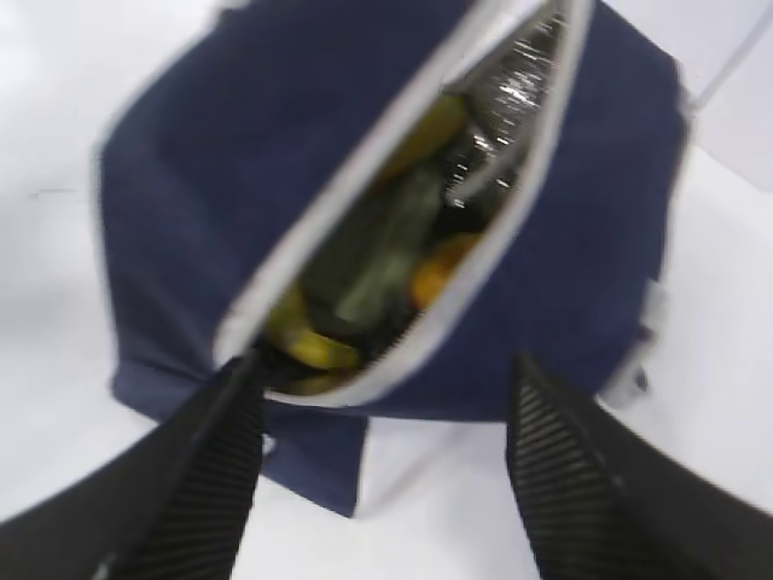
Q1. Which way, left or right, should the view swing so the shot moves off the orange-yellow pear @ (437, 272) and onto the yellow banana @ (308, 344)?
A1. Left

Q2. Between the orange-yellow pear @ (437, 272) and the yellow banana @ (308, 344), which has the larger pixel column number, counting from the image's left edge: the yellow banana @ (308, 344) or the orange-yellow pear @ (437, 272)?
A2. The orange-yellow pear

